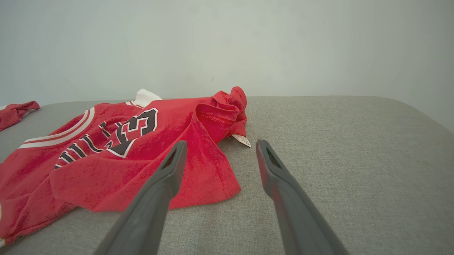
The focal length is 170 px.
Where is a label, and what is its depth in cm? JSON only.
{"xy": [242, 140], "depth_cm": 25.1}
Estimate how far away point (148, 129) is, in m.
0.224
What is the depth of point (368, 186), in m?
0.186
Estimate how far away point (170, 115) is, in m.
0.223
